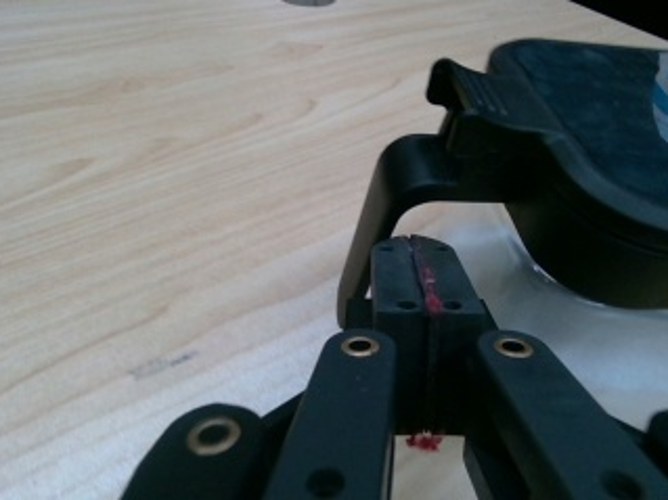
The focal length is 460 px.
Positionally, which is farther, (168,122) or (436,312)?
(168,122)

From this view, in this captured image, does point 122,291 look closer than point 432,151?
No

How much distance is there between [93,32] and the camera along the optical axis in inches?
11.59

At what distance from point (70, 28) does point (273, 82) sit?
5.53 inches

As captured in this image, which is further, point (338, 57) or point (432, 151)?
point (338, 57)

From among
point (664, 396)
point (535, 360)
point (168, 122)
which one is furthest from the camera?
point (168, 122)

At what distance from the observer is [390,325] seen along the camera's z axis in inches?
3.09

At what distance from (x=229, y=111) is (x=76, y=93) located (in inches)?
3.13

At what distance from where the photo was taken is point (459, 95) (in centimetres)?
7.9

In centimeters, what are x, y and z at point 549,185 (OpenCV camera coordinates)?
(3.5, -1.0, 7.1)

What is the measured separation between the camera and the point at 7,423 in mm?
127

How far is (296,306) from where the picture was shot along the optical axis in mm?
158

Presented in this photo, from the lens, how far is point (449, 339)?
0.255ft

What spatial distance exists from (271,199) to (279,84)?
10.2cm

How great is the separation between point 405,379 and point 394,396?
0.061 ft

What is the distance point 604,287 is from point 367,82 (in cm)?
22.8

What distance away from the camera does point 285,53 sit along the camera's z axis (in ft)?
0.97

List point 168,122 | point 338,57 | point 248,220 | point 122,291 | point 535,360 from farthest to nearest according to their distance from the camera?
point 338,57
point 168,122
point 248,220
point 122,291
point 535,360

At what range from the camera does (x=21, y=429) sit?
0.13 metres

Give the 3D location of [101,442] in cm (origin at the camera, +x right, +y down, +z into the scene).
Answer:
(-6.1, 5.1, 12.4)

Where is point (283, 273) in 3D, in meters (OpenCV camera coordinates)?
(-0.018, 0.008, 0.169)

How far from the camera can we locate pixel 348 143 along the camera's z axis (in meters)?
0.23

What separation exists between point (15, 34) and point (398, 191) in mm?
310
